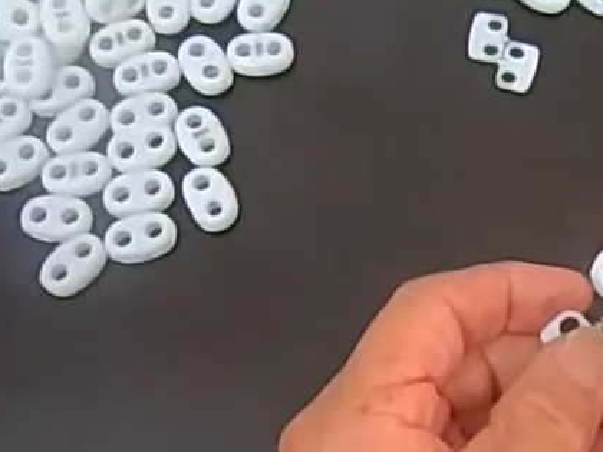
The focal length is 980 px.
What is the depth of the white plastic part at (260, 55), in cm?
33.5
